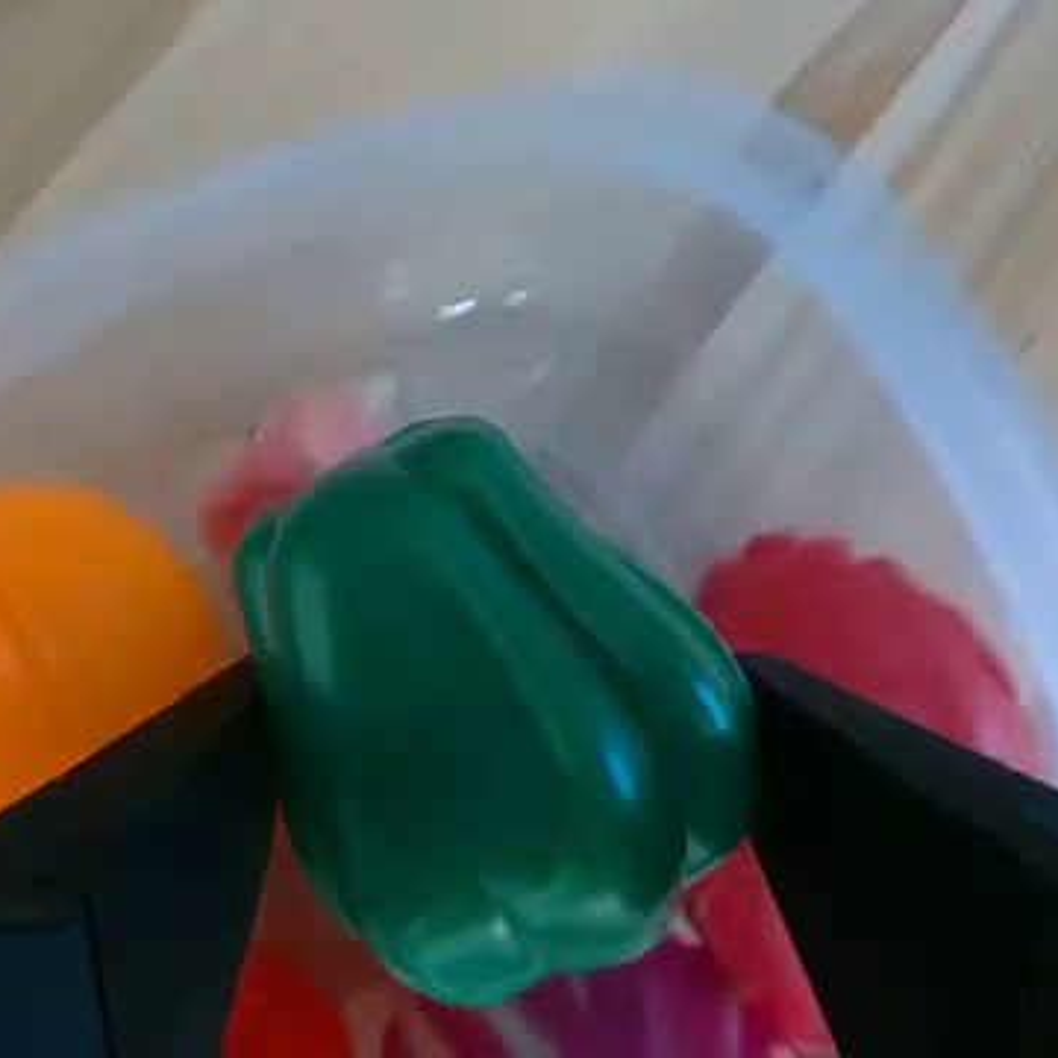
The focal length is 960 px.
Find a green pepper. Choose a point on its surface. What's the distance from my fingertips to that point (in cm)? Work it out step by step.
Where the fingertips would meet: pixel (521, 695), depth ≈ 10.9 cm
Green pepper: pixel (483, 706), depth ≈ 8.4 cm
Ahead = object depth - fingertip depth = 8.4 - 10.9 = -2.5 cm
Right of the fingertips ≈ -0.6 cm
Down from the fingertips ≈ -0.3 cm
Total distance = √(ahead² + right² + down²) = √((-2.5)² + (-0.6)² + (-0.3)²) = 2.6 cm
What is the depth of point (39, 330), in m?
0.141
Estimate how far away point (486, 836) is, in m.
0.083
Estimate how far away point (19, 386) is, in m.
0.140
